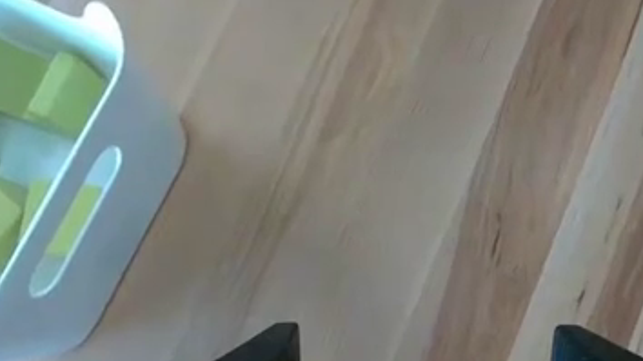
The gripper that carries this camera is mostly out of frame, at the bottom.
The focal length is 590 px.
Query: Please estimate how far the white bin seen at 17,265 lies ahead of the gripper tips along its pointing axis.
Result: 7.2 centimeters.
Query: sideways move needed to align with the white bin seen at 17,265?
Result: 12.4 centimeters left.
